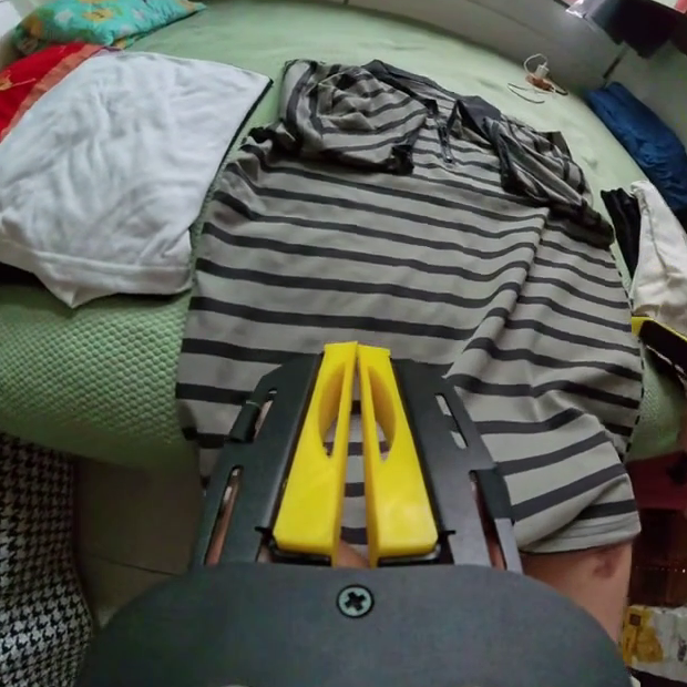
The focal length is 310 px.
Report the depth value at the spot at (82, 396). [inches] 9.9in.
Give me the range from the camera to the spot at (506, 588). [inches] The spot at (506, 588) sits about 1.7in away.
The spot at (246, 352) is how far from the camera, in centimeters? Maybe 28.6cm.
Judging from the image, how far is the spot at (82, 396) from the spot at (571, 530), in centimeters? 48.5cm
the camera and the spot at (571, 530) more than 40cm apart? no
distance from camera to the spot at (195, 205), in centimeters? 30.8cm, roughly.
